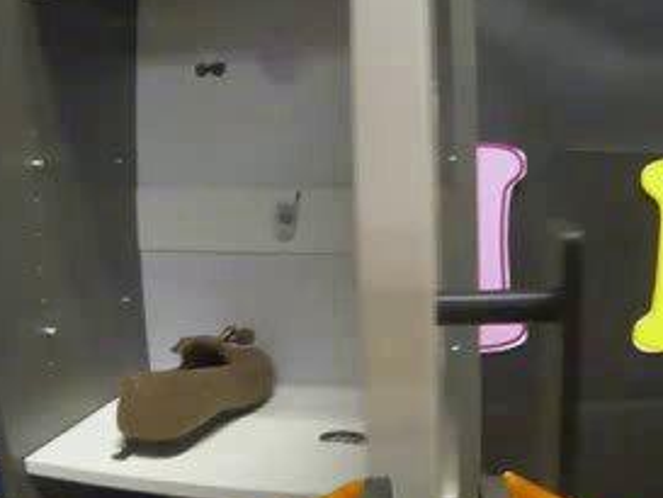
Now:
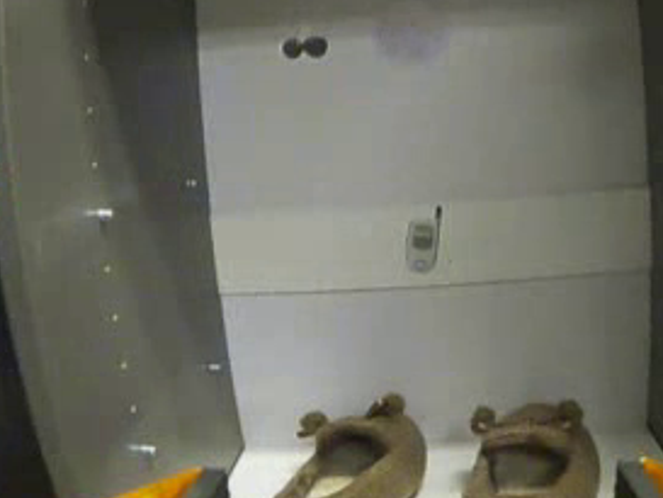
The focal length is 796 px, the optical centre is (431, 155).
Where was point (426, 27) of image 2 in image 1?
[297, 58]
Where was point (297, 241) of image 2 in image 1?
[196, 213]
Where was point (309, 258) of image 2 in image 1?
[204, 226]
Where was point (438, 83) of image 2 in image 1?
[303, 101]
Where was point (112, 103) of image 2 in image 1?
[55, 100]
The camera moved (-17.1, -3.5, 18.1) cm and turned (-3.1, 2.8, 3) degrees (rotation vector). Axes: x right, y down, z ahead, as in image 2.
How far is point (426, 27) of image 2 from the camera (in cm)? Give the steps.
Match in image 1: (297, 58)
Lens distortion: too large to triangulate
Depth by eye ≈ 57.6 cm
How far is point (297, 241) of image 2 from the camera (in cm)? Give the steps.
Match in image 1: (196, 213)
Lens distortion: too large to triangulate
Depth by eye ≈ 57.7 cm
